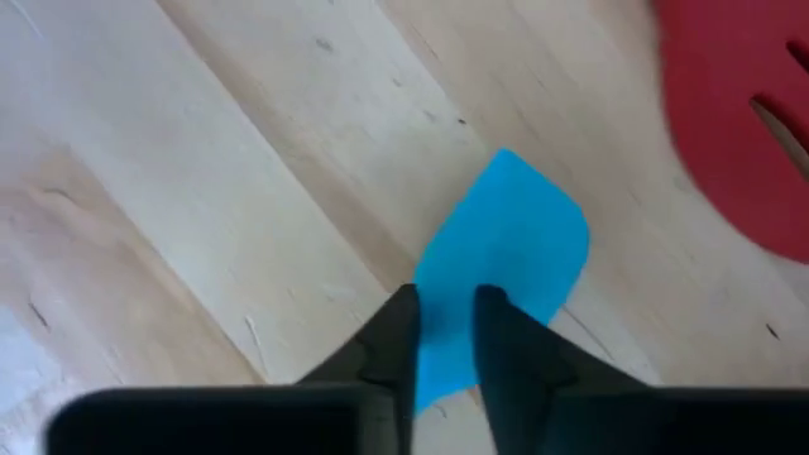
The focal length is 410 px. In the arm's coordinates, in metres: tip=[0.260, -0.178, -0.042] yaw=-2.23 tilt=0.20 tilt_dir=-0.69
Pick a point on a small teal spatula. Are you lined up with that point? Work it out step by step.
Small teal spatula: at (506, 240)
Spot straight below the gripper: (446, 302)
Error right in the image ≈ 0.014 m
Error up in the image ≈ 0.017 m
Image right, in the arm's axes = (cos(yaw), sin(yaw)) = (cos(-2.23), sin(-2.23)) = (-0.612, -0.790)
Image up, in the arm's axes = (-sin(yaw), cos(yaw)) = (0.790, -0.612)
Move = error right × image right + error up × image up = 0.014 × (-0.612, -0.790) + 0.017 × (0.790, -0.612) = (0.005, -0.021) m
Target = tip + move = (0.260, -0.178) + (0.005, -0.021) = (0.265, -0.199) m
Distance to move = √(0.005² + (-0.021)²) = 0.022 m
Lined up (within 0.02 m)? 0.022 ≥ 0.02, so no
